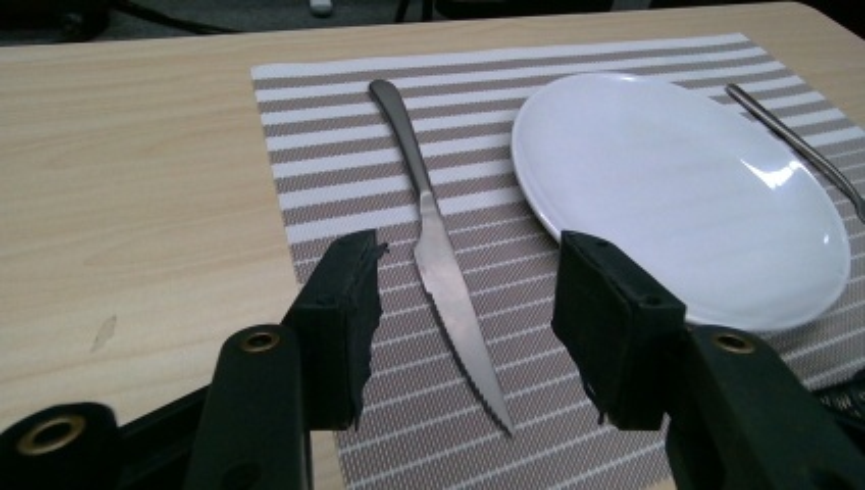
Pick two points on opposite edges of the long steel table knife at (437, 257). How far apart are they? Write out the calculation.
Real size ≈ 2.0 cm
Edges: (417, 265), (454, 252)
Size in the image = √((454 − 417)² + (265 − 252)²) = 39 px
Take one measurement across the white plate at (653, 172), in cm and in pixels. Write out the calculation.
Real size ≈ 19.8 cm
Edges: (528, 100), (837, 295)
Size in the image = √((837 − 528)² + (295 − 100)²) = 365 px
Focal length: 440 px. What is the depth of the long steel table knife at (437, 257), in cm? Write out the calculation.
Depth = focal length × real size ÷ size in the image = 440 × 2.0 ÷ 39 = 22.6 cm
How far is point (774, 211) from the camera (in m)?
0.274
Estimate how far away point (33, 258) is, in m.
0.199
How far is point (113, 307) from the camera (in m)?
0.190
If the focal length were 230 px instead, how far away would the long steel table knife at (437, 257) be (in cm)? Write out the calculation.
Depth = focal length × real size ÷ size in the image = 230 × 2.0 ÷ 39 = 11.8 cm
